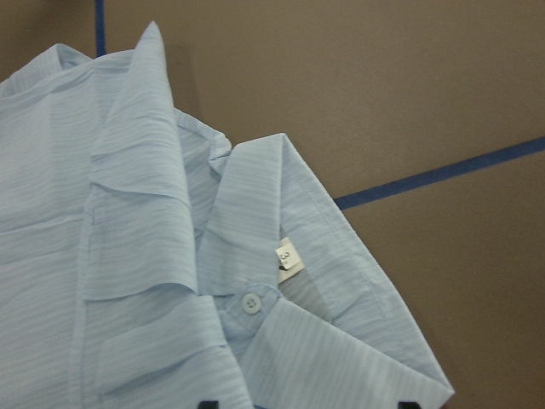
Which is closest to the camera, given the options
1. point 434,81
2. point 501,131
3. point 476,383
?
point 476,383

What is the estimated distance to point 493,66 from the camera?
309 mm

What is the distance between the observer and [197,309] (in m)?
0.25

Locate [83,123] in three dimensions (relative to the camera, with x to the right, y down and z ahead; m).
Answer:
(-0.170, -0.071, 0.350)

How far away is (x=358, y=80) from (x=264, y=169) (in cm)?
11.2

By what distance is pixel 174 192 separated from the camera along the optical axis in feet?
0.97

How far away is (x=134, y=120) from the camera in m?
0.33

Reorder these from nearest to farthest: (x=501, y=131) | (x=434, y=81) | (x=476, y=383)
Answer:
(x=476, y=383)
(x=501, y=131)
(x=434, y=81)

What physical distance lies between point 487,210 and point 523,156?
5.1 cm

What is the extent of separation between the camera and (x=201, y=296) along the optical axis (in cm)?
25.0

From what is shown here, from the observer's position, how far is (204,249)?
26.9 centimetres

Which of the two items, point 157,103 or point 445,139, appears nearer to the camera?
point 445,139

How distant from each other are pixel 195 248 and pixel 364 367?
13.3 cm

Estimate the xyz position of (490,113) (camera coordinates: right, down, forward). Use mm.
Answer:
(159, -66, 290)

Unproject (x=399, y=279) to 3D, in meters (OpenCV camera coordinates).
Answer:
(0.078, 0.048, 0.244)

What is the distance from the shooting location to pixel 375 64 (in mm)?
329

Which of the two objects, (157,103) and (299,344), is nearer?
(299,344)

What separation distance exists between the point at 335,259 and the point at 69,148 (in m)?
0.25

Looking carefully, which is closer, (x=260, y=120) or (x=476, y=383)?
(x=476, y=383)

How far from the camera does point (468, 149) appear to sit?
10.96 inches

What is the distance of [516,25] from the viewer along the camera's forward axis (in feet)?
1.07

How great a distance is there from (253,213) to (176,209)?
0.06m

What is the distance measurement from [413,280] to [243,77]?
22.0 centimetres
